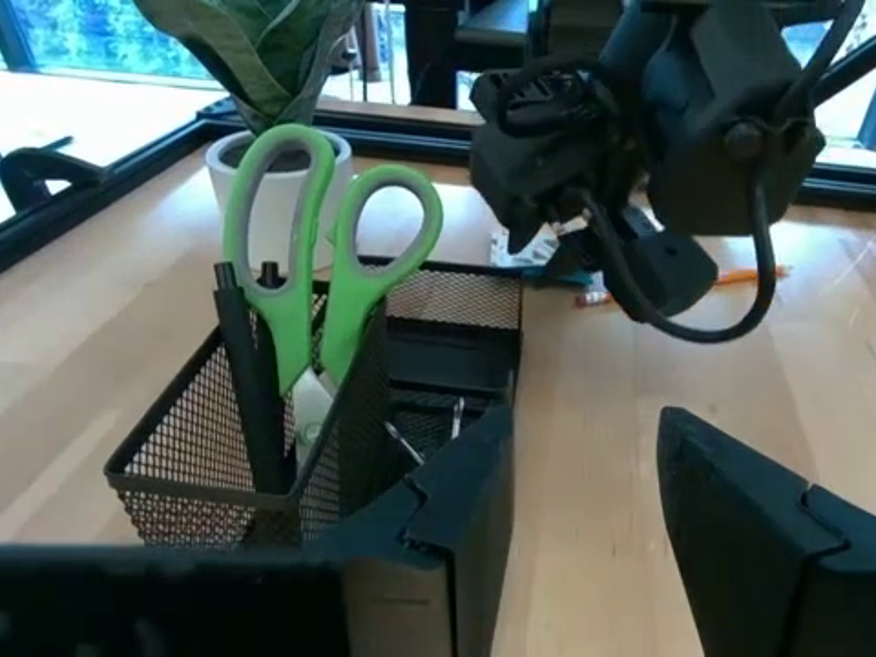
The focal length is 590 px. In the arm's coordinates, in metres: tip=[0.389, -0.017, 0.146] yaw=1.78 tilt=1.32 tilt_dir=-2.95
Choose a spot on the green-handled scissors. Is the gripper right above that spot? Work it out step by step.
Green-handled scissors: at (360, 285)
Where the gripper would land: below the picture
Offset right in the picture: about -0.075 m
Offset up in the picture: about 0.128 m
Picture right, in the arm's axes = (cos(yaw), sin(yaw)) = (cos(1.78), sin(1.78)) = (-0.208, 0.978)
Picture up, in the arm's axes = (-sin(yaw), cos(yaw)) = (-0.978, -0.208)
Move = offset right * picture right + offset up * picture up = -0.075 * (-0.208, 0.978) + 0.128 * (-0.978, -0.208) = (-0.110, -0.100) m
New position = tip + move = (0.389, -0.017) + (-0.110, -0.100) = (0.279, -0.117) m
Distance to move = sqrt((-0.110)^2 + (-0.100)^2) = 0.149 m
Lined up (within 0.02 m)? 0.149 >= 0.02, so no
